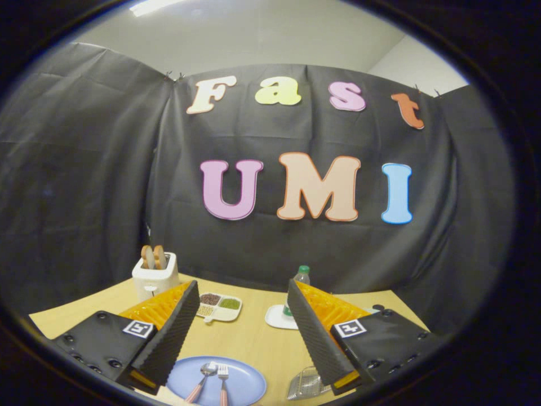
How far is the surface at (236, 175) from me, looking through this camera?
81.3 cm
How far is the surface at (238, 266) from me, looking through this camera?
79.0 cm
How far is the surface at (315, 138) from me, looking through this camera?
77.8 cm
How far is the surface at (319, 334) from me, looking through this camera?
6.9 cm
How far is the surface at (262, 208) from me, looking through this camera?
78.7 cm
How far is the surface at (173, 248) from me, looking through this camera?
82.6 cm
